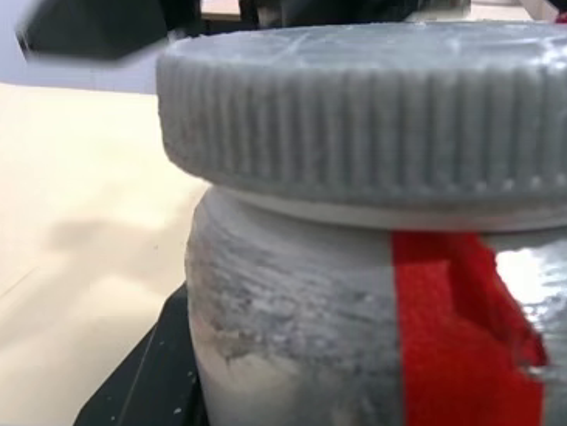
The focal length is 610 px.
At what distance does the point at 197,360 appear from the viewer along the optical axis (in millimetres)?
65

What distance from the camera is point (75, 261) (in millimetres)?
419

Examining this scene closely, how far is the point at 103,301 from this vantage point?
0.373 m

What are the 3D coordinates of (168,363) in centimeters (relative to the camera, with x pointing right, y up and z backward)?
(-1.3, -1.7, -7.0)

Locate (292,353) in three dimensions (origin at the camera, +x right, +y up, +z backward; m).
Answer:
(0.001, -0.013, -0.058)

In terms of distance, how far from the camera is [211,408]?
0.209 ft

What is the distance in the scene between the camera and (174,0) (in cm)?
18.9

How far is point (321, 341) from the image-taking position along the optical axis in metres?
0.057

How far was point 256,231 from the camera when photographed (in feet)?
0.198

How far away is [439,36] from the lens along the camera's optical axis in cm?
6.8

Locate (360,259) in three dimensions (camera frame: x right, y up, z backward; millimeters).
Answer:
(7, -4, -57)

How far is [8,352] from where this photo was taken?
1.097 ft
